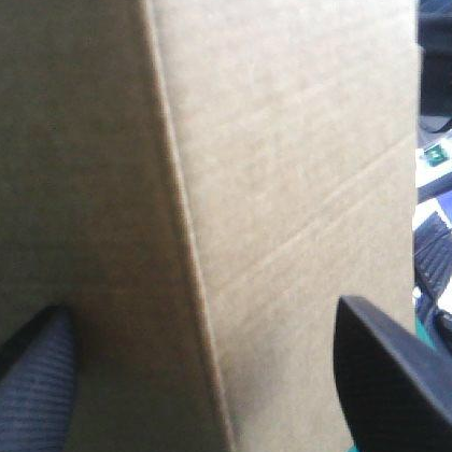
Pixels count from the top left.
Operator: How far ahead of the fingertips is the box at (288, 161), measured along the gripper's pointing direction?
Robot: roughly 24 mm
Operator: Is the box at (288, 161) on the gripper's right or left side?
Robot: right
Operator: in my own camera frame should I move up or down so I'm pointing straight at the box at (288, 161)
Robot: up
